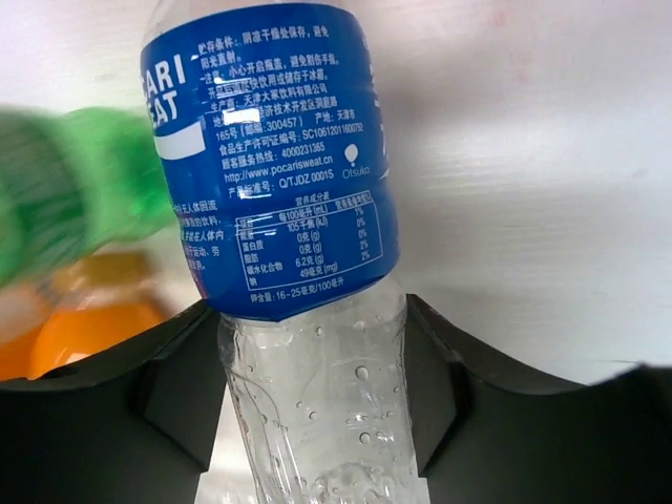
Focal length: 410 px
**What's the depth of point 110,203 in this frame (centimetres)? Format: JSON**
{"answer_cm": 16.2}

**How much distance separates the camera from point 176,147 (centimetres)? Format: JSON**
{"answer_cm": 10.1}

**Looking at this photo, is point 369,126 or point 521,459 farther from where the picture was taken? Format: JSON**
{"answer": "point 369,126"}

**I'd like the distance from the camera to point 108,278. I need it in centimetres. Format: JSON**
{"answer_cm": 21.9}

